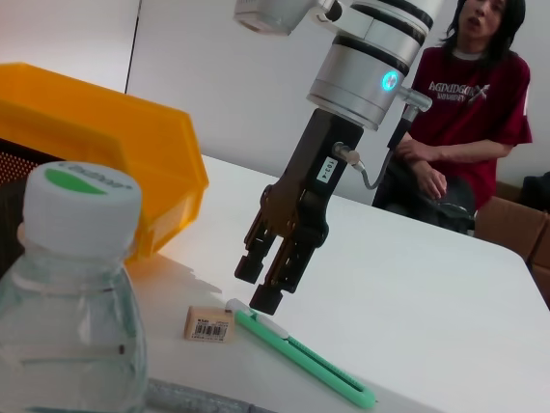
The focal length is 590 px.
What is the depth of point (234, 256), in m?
0.57
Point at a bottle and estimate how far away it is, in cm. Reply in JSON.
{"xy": [53, 352], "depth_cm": 16.6}
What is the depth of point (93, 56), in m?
0.78
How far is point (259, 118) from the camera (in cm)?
87.4
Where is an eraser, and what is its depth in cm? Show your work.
Pixel: (207, 325)
Opposite edges: (185, 322), (234, 326)
Apparent size = sqrt((234 - 185)**2 + (326 - 322)**2) = 49 px
True size ~ 3.6 cm
Depth = focal length * true size / apparent size = 590 * 3.6 / 49 = 43.3 cm
